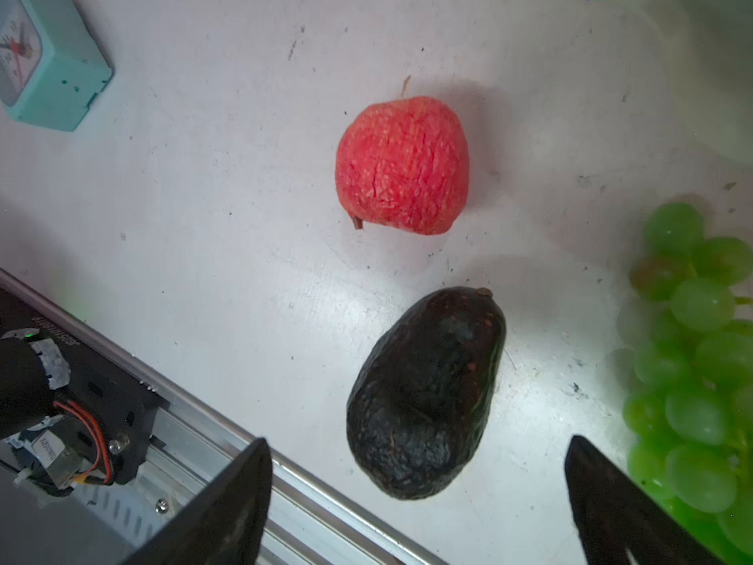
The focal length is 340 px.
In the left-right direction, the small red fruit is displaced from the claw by 0.2 cm to the left.
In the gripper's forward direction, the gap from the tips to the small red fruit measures 6.0 cm.
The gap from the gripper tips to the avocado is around 3.2 cm.
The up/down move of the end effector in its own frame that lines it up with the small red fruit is 6.8 cm up.
